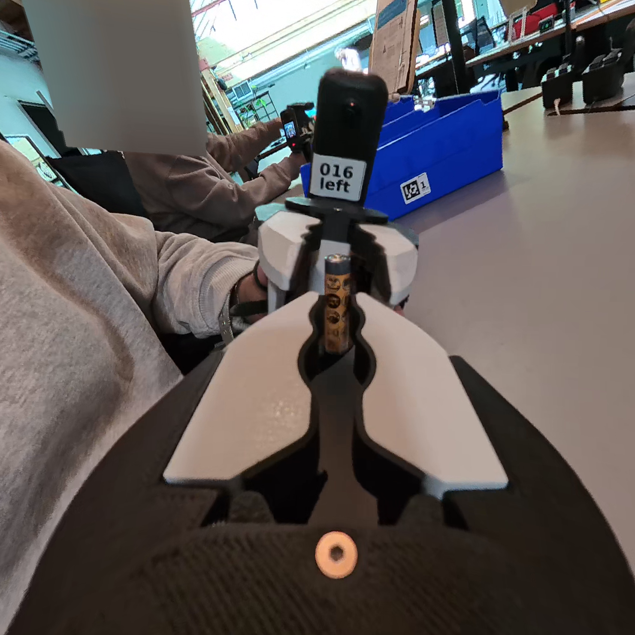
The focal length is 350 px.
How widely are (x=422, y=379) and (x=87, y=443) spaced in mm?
250

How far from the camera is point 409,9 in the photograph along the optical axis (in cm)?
104.7

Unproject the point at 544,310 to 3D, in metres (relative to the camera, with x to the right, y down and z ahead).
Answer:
(0.165, -0.005, 0.238)

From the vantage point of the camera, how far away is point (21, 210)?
0.911ft

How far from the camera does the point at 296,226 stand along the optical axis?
0.177 meters

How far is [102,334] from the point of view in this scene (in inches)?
11.34

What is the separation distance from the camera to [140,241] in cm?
38.5

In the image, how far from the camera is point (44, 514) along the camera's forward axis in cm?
20.1

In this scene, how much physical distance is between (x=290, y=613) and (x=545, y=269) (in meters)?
0.309

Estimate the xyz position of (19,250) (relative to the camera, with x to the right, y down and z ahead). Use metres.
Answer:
(-0.217, -0.049, 0.269)

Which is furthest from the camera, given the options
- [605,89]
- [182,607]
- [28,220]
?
[605,89]

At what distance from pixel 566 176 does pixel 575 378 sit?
0.321 meters

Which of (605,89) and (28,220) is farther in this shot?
(605,89)

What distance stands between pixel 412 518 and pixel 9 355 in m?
0.246

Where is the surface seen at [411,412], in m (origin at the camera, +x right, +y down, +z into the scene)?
(0.022, 0.022, 0.078)

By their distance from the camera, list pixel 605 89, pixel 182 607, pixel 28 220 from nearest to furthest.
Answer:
1. pixel 182 607
2. pixel 28 220
3. pixel 605 89

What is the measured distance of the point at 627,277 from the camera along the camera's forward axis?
22.9cm

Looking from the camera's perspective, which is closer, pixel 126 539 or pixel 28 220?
pixel 126 539

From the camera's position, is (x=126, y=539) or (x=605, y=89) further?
(x=605, y=89)

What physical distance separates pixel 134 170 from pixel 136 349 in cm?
86.6

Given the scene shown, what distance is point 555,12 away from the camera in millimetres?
2332

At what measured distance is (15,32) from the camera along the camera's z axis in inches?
185.84
